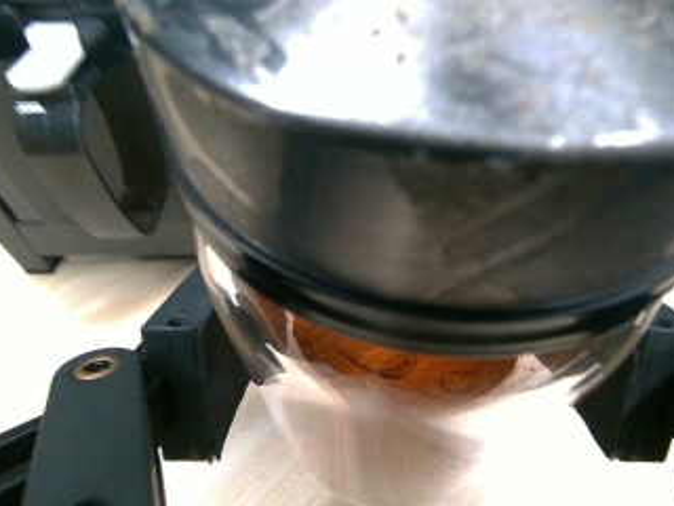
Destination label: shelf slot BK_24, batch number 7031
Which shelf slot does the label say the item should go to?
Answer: The label says it should go to shelf slot BK_24.
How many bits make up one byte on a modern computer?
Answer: Eight bits
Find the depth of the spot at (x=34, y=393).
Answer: Around 150 millimeters.
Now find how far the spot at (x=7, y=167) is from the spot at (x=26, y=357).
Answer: Around 63 millimeters.
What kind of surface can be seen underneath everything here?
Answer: A pale, wood-like surface
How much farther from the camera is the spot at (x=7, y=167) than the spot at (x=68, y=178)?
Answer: Around 33 millimeters.
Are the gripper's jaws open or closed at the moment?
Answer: Open, around a jar
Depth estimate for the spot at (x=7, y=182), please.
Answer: Around 144 millimeters.
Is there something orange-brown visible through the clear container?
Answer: Yes, there is something orange-brown inside it.
